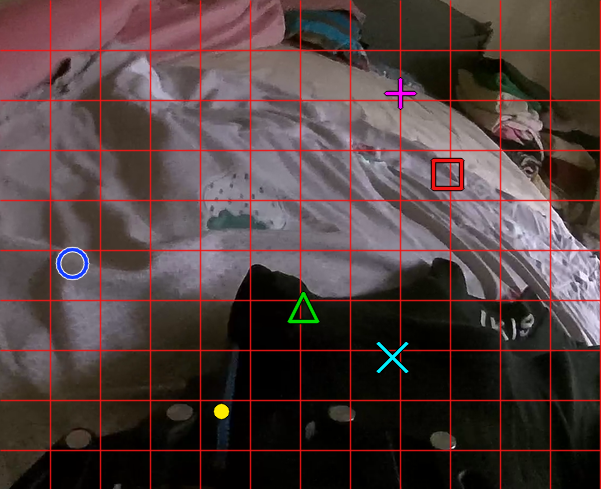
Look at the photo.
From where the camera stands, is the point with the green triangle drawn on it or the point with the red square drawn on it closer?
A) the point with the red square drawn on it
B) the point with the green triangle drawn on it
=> B)
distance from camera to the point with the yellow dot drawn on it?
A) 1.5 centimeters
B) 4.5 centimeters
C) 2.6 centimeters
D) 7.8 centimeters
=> D)
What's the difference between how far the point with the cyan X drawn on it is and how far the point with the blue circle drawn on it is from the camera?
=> 2.3 centimeters
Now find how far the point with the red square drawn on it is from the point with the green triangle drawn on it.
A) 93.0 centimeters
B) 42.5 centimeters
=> B)
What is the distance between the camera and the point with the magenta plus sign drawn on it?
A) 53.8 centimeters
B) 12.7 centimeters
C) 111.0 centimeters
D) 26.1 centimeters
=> C)
